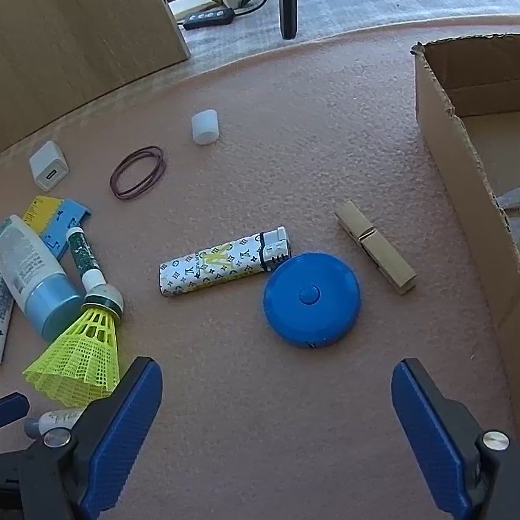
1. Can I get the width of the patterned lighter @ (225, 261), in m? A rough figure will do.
~0.02 m.
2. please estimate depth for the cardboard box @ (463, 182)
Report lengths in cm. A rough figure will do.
~17 cm.
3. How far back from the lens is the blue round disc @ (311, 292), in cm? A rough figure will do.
~19 cm.
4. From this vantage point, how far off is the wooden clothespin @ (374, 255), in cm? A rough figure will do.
~19 cm.
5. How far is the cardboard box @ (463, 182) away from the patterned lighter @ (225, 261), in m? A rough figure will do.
~0.14 m.
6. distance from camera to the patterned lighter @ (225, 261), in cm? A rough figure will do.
~22 cm.
